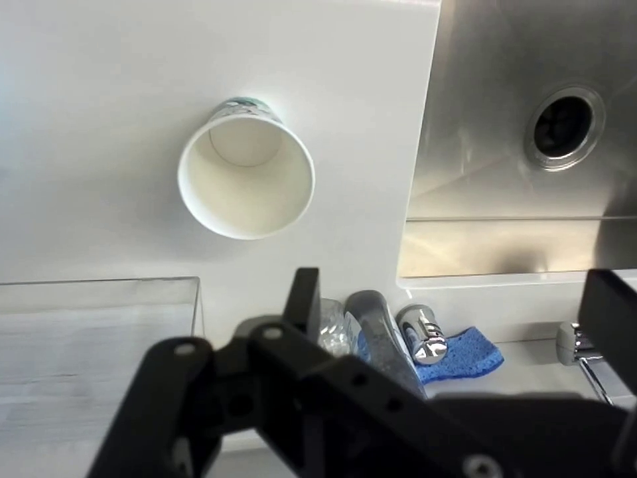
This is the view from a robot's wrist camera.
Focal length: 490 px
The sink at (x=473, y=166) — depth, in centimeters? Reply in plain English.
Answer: In camera coordinates, the sink at (x=473, y=166) has a depth of 64.5cm.
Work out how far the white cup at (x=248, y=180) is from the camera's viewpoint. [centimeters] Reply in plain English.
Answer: Looking through the camera, the white cup at (x=248, y=180) is about 43.7cm away.
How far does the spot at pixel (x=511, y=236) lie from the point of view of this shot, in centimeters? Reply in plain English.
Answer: Measured from the camera, the spot at pixel (x=511, y=236) is 67.5cm away.
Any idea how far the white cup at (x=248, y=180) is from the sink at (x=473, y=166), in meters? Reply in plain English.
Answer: The white cup at (x=248, y=180) and the sink at (x=473, y=166) sit about 0.345m from each other.
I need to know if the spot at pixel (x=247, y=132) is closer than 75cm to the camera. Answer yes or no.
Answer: Yes.
